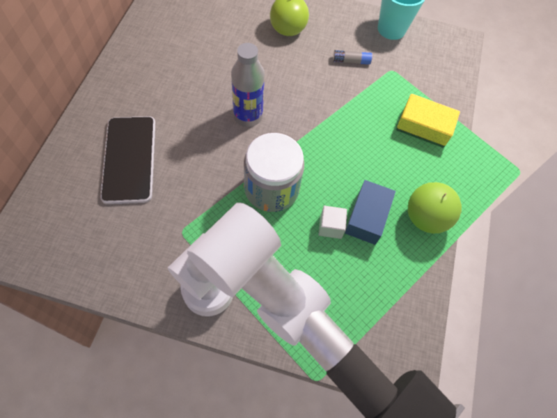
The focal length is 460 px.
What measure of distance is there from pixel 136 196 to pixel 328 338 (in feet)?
1.290

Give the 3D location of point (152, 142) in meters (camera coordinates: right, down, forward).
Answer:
(-0.206, -0.109, 0.757)

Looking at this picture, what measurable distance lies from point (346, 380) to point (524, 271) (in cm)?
88.2

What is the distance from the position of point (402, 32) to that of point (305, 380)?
654 mm

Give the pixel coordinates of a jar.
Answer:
(273,172)

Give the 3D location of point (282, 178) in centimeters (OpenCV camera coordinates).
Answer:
(0.5, -4.2, 63.7)

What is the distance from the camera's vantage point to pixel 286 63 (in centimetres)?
85.7

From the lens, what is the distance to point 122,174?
2.388 feet

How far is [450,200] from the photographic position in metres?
0.668

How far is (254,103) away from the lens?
738mm

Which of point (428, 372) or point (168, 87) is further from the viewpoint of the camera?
point (168, 87)

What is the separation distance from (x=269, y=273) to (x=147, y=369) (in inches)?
37.59

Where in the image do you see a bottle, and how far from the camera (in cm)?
(248, 86), 69.8 cm

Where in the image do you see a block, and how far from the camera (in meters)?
[333, 222], 0.681 meters

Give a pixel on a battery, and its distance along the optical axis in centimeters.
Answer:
(352, 57), 84.9 centimeters

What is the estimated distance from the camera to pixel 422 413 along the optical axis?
0.456 metres

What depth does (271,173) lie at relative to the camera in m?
0.640

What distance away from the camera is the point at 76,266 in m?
0.668

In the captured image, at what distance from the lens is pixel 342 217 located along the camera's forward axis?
0.685 m

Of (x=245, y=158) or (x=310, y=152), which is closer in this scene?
(x=245, y=158)
